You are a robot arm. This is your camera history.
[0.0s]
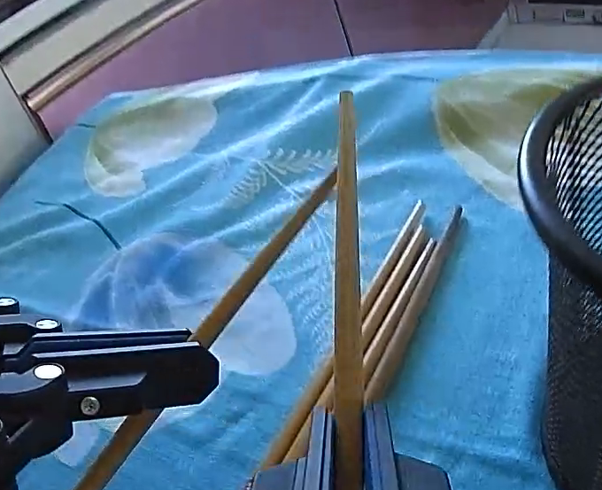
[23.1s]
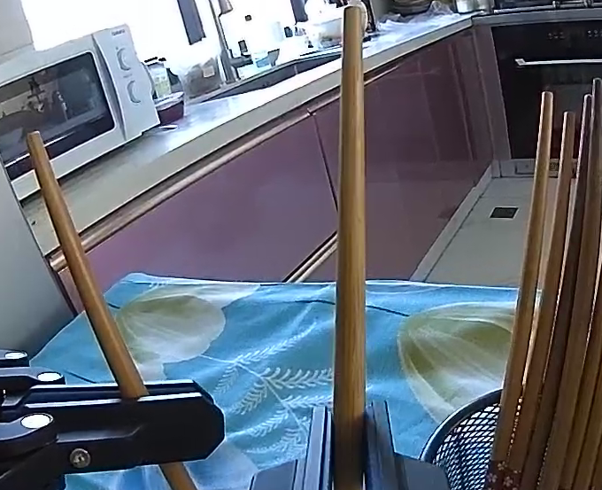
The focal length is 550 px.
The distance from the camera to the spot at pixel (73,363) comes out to 494 mm.
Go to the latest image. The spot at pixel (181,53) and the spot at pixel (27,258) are 1177 mm apart.
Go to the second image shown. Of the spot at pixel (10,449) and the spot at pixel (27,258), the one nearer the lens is the spot at pixel (10,449).
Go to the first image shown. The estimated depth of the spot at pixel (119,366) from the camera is 136 mm.
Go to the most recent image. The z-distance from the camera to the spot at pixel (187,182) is 928 mm.
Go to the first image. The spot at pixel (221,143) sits 360 mm from the camera.
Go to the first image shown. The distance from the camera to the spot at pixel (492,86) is 286 mm.
